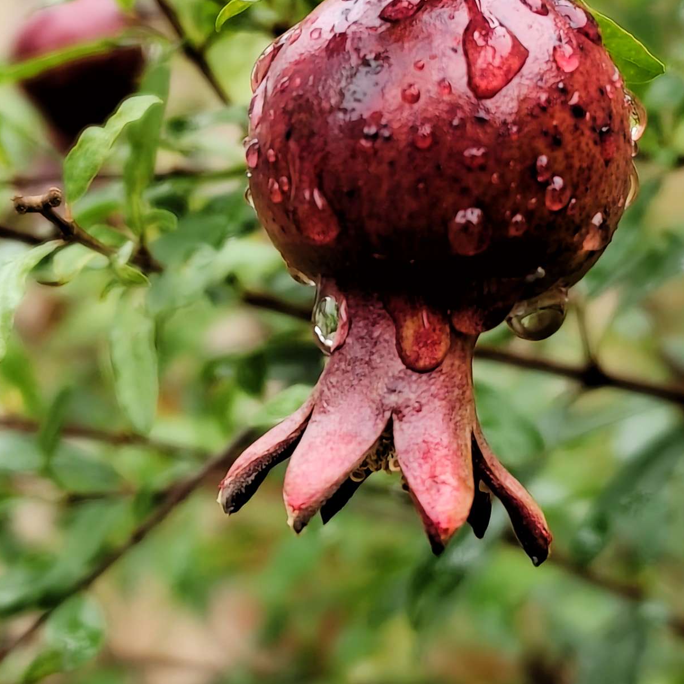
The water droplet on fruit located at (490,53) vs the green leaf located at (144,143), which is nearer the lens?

Closer: the water droplet on fruit

